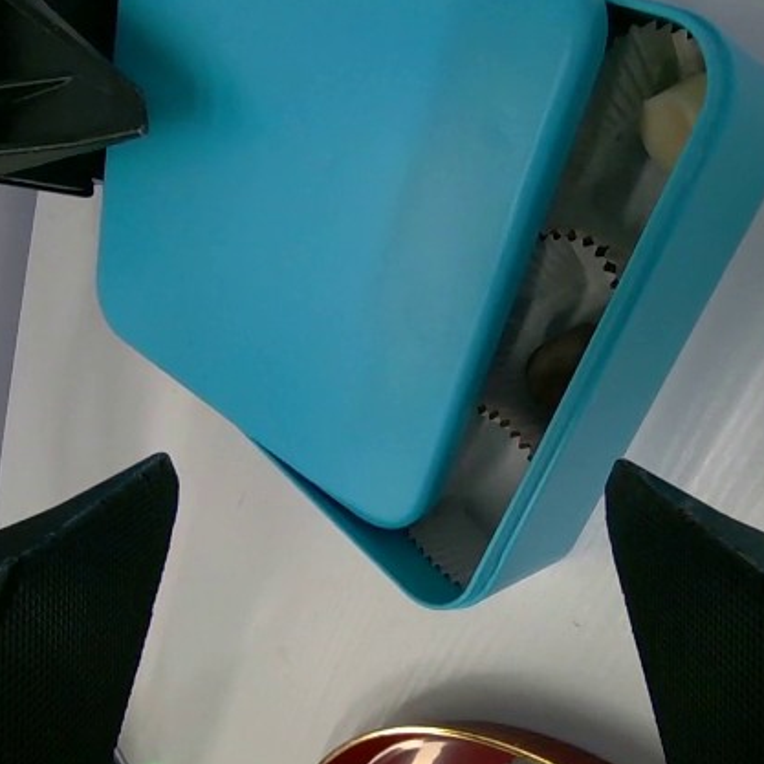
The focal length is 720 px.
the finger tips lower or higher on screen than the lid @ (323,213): lower
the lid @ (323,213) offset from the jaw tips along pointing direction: 10 cm
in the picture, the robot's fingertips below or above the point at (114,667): above
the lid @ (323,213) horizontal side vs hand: left
